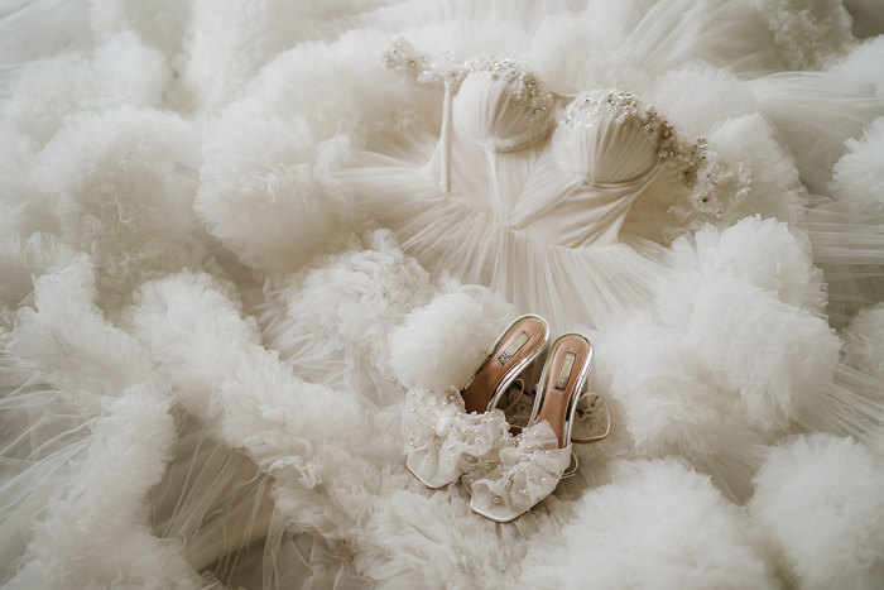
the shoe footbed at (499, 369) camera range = 76.7 centimeters
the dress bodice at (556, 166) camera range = 85.0 centimeters
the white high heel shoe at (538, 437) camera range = 70.5 centimeters
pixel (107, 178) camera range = 77.1 centimeters
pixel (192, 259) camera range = 82.8 centimeters
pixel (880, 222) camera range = 82.1 centimeters
